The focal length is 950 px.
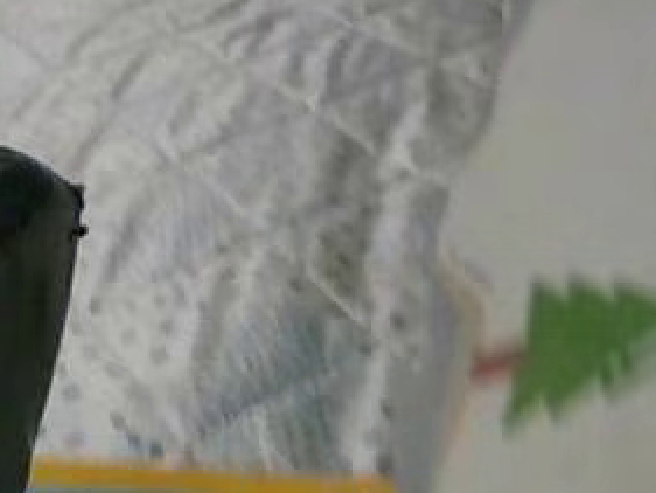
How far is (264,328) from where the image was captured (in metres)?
0.424

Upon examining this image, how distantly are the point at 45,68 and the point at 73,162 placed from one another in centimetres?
16.3

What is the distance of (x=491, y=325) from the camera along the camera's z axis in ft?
0.791

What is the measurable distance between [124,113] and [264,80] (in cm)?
9.5

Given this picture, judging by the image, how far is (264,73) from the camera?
63.9cm

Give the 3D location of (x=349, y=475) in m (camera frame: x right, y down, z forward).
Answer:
(0.008, 0.083, 0.356)

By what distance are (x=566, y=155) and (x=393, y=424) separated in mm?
150

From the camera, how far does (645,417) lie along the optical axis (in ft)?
0.614

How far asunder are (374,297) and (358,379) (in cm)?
5.1

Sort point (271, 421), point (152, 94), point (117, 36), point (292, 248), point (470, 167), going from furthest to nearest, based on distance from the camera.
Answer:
point (117, 36) > point (152, 94) > point (292, 248) > point (271, 421) > point (470, 167)

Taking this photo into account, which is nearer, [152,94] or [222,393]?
[222,393]

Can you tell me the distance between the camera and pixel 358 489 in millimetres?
346

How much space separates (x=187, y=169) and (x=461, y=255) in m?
0.291

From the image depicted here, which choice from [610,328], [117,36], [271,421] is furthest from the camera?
[117,36]

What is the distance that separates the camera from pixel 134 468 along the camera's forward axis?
1.190ft

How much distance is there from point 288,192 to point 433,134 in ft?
0.314

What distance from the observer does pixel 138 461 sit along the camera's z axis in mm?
368

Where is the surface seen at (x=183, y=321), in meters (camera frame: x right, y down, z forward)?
(-0.065, 0.033, 0.434)

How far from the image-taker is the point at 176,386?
1.315 ft

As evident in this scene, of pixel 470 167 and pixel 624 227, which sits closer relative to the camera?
pixel 624 227

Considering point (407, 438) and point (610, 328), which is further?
point (407, 438)

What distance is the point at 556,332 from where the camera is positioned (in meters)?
0.218

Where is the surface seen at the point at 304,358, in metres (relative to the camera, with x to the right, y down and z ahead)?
(-0.010, 0.047, 0.406)
